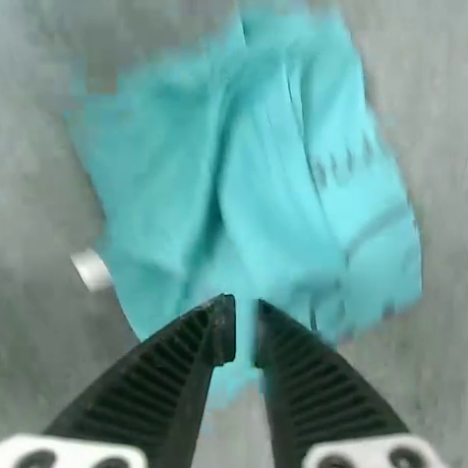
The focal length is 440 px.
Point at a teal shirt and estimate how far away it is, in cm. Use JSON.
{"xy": [239, 167], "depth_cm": 20.4}
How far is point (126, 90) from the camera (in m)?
0.208
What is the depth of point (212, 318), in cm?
12.2
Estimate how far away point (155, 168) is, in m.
0.205
